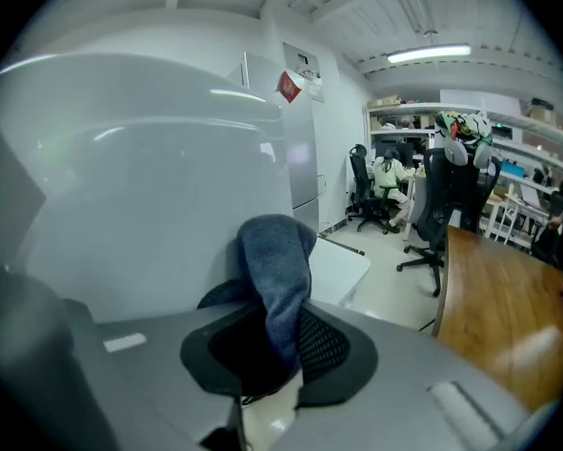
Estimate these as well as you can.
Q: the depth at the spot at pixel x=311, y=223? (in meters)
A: 1.037 meters from the camera.
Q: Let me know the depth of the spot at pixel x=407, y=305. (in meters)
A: Somewhere near 0.785 meters.
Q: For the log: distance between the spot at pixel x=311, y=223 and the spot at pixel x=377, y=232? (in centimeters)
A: About 129.6 centimeters apart.
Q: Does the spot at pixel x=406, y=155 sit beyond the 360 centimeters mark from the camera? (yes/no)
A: No.
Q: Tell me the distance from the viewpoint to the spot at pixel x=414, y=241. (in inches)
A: Around 54.7 inches.
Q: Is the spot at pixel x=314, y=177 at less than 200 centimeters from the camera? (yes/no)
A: Yes.
